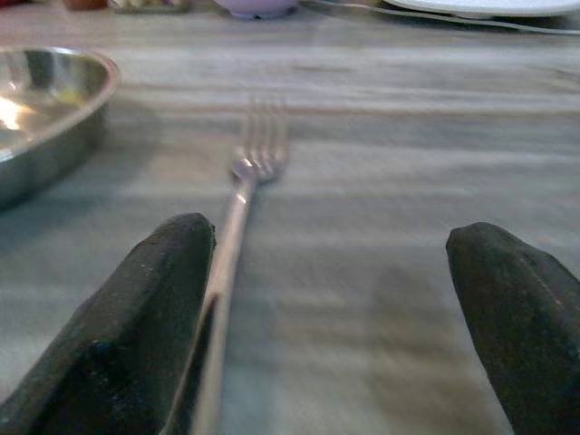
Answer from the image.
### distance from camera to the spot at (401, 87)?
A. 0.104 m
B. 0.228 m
B

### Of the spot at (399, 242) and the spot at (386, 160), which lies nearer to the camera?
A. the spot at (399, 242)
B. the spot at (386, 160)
A

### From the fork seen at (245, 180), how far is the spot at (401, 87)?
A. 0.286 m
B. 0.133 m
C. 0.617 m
B

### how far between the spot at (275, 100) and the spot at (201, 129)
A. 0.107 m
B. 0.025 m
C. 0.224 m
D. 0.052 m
D

